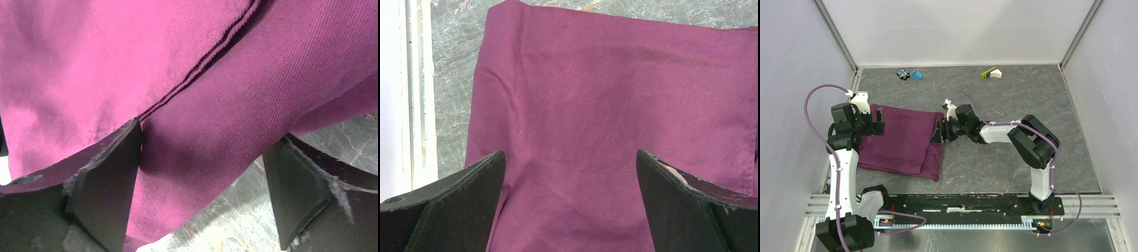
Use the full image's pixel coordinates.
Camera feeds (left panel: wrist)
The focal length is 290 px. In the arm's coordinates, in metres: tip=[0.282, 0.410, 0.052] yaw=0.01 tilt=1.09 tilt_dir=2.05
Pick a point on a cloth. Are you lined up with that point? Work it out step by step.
Cloth: pixel (123, 18)
Spot straight below the gripper: (201, 125)
Offset right in the image ≈ -0.050 m
Offset up in the image ≈ 0.062 m
Image right, in the arm's axes = (cos(yaw), sin(yaw)) = (cos(0.01), sin(0.01)) = (1.000, 0.010)
Image up, in the arm's axes = (-sin(yaw), cos(yaw)) = (-0.010, 1.000)
Move = offset right × image right + offset up × image up = -0.050 × (1.000, 0.010) + 0.062 × (-0.010, 1.000) = (-0.051, 0.061) m
New position = tip + move = (0.282, 0.410) + (-0.051, 0.061) = (0.231, 0.471) m
Length of the move = √((-0.051)² + 0.061²) = 0.080 m
Lined up (within 0.02 m)? 0.080 ≥ 0.02, so no
